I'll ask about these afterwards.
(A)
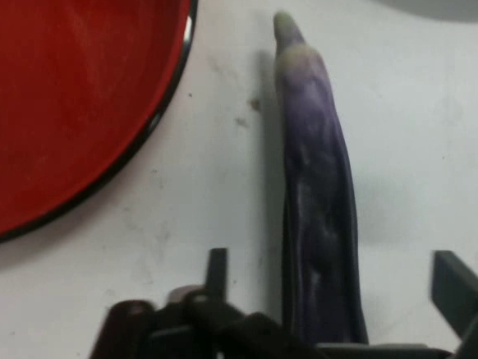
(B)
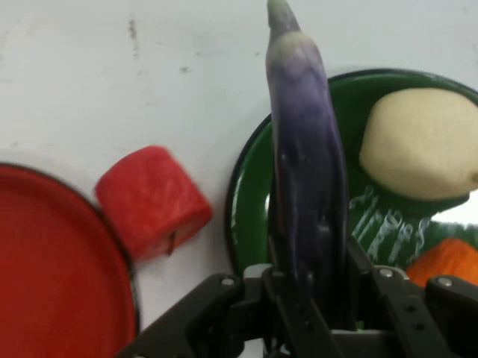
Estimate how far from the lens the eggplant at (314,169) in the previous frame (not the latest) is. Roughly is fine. 9 inches
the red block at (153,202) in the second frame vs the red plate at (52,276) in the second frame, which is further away the red plate
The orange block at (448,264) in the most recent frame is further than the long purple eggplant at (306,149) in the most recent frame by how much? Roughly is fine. 4 inches
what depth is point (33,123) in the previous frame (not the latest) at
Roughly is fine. 10 inches
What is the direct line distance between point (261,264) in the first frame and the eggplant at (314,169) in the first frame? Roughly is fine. 2 inches
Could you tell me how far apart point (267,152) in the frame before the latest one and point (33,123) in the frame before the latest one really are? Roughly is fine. 5 inches
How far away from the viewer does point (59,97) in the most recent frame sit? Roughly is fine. 15 inches
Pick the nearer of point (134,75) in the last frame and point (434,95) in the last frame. point (434,95) in the last frame
